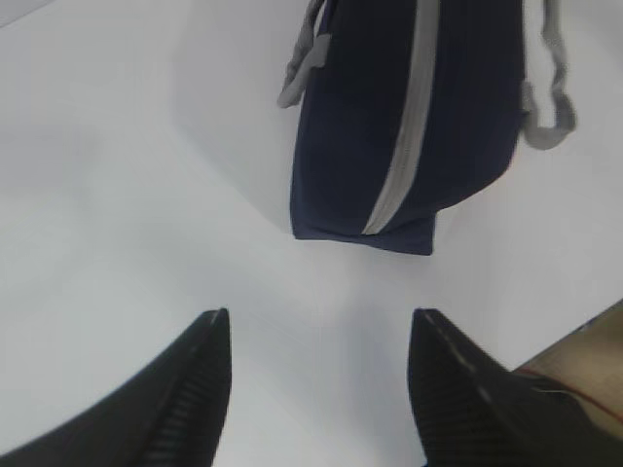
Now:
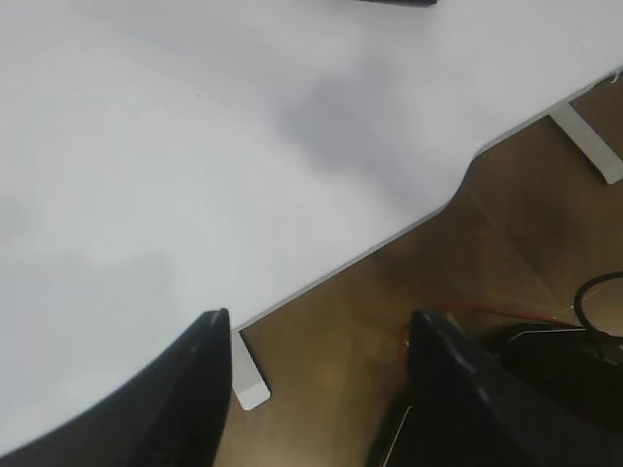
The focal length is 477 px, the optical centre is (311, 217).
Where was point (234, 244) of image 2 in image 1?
out of view
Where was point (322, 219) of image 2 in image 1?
out of view
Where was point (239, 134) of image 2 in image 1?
[247, 397]
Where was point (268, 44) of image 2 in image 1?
[270, 303]
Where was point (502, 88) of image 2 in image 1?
hidden
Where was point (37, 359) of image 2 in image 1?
out of view
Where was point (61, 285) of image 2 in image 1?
out of view
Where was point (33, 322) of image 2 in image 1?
out of view
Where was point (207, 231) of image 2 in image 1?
out of view
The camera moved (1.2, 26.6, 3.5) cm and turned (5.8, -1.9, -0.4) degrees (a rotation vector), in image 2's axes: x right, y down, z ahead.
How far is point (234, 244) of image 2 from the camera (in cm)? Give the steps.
Match in image 1: out of view, so can't triangulate
Estimated depth ≈ 34.6 cm
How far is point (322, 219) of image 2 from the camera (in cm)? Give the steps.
Match in image 1: out of view, so can't triangulate
Estimated depth ≈ 34.9 cm
